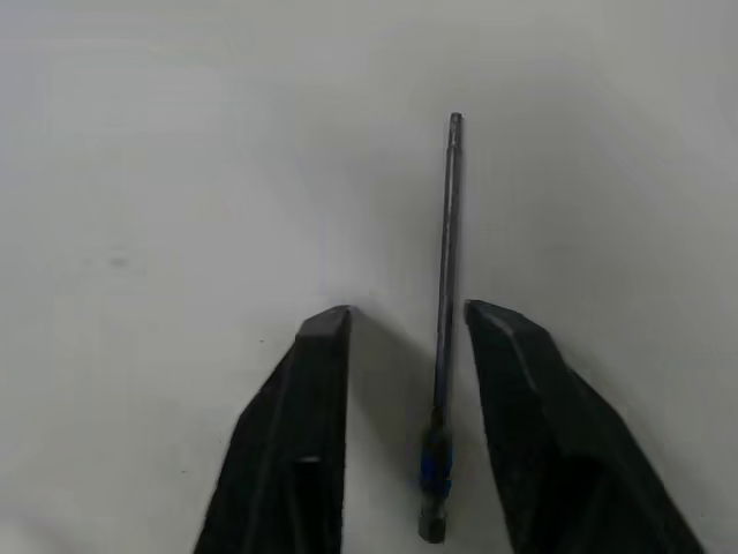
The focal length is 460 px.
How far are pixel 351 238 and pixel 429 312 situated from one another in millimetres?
26

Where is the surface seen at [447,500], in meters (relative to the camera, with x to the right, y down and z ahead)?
(0.020, 0.052, 0.106)

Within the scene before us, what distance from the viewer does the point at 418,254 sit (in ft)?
0.367

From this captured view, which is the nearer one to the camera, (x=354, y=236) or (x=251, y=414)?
(x=251, y=414)

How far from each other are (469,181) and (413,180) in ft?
0.046

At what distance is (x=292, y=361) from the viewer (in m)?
0.074

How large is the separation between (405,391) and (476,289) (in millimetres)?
30

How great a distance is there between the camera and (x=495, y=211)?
0.112m

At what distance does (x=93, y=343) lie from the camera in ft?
0.383

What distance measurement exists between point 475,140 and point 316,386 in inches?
2.93

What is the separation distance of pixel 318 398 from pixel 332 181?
0.060m

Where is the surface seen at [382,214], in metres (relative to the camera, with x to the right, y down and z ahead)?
(0.004, -0.016, 0.112)

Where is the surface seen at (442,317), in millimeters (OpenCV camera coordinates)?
(19, 10, 110)

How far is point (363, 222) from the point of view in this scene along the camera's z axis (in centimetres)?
11.2

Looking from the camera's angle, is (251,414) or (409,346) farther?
(409,346)

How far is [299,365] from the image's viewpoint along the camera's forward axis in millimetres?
73

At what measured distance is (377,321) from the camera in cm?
11.1

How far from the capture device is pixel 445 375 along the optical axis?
0.108m

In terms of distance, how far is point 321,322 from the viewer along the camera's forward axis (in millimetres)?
85

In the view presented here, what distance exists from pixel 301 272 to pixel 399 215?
0.028 m
